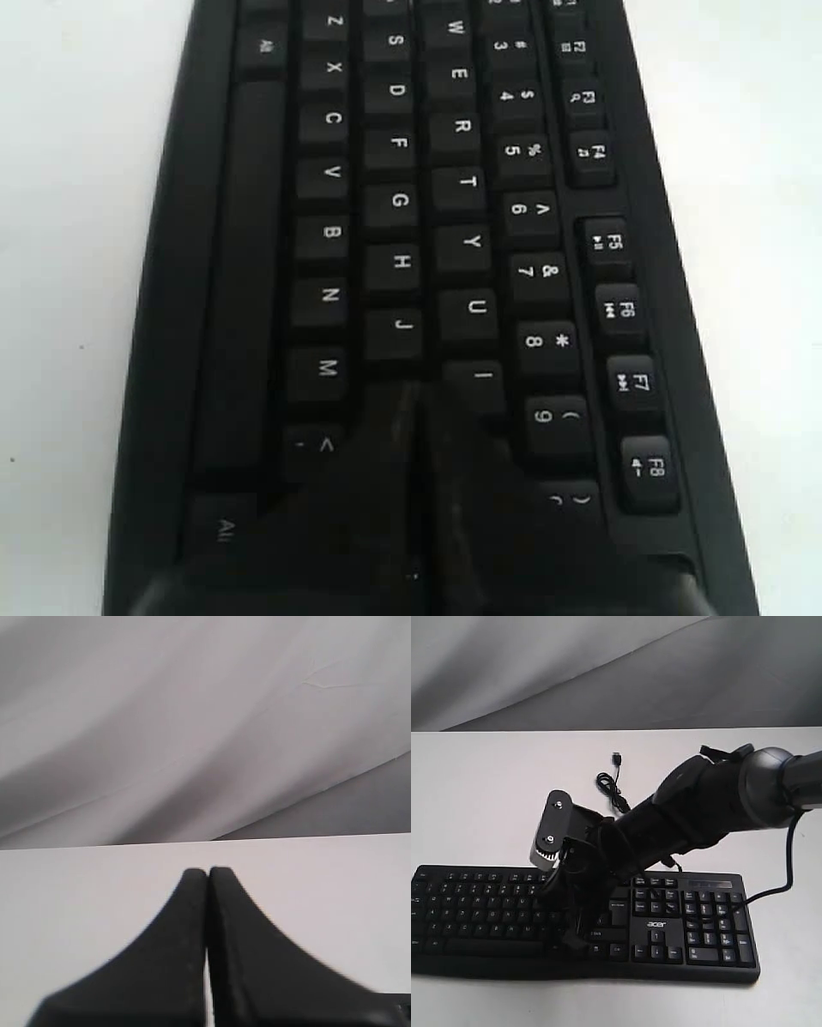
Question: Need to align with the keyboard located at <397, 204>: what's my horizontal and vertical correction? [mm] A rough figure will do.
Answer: left 4 and up 33

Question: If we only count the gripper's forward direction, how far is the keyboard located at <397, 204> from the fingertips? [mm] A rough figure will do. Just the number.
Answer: 70

